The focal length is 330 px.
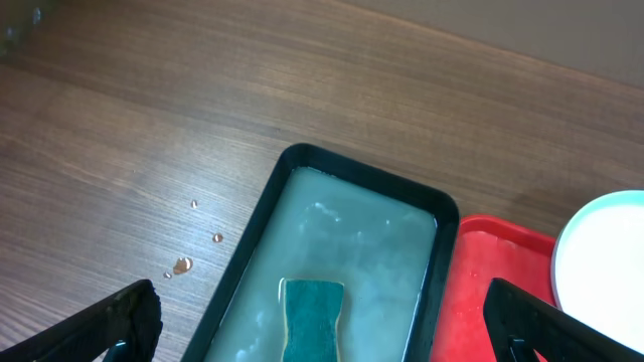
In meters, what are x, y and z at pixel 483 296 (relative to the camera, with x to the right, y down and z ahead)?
(0.161, 0.114, 0.325)

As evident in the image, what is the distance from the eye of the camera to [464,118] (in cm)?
41.5

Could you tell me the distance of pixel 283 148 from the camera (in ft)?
1.267

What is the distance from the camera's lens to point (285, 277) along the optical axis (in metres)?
0.324

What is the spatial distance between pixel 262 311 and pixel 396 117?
0.274 meters

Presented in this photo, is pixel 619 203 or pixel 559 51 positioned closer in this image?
pixel 619 203

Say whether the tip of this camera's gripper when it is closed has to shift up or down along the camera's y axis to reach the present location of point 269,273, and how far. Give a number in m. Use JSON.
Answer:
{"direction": "down", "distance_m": 0.057}

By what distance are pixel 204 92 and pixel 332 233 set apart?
0.244 m

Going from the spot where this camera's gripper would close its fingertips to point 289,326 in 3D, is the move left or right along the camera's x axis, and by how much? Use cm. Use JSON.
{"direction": "left", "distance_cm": 2.8}

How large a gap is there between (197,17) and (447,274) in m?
0.468

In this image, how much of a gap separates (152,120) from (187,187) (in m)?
0.105

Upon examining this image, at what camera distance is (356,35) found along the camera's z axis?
46.7cm

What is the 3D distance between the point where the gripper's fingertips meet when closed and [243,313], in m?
0.243

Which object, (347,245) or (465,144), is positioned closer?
(347,245)

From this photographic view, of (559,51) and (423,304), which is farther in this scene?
(559,51)

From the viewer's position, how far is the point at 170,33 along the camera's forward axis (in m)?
0.453

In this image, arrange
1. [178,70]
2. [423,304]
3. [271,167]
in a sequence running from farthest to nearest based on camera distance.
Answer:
[178,70]
[271,167]
[423,304]

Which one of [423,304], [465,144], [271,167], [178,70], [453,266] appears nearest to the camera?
[423,304]

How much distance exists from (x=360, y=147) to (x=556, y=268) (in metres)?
0.236

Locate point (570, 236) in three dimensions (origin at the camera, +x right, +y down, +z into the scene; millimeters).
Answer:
(252, 56, 329)

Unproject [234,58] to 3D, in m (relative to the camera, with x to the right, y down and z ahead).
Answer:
(-0.118, -0.166, 0.440)

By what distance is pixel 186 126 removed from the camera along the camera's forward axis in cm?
39.3

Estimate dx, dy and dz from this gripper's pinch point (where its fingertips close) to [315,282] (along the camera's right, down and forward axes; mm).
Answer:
(-5, 57, 201)

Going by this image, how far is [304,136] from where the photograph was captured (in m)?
0.395

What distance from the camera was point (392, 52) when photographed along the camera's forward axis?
17.96 inches

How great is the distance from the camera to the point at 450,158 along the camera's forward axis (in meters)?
0.391

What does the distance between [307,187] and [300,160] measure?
0.031 m
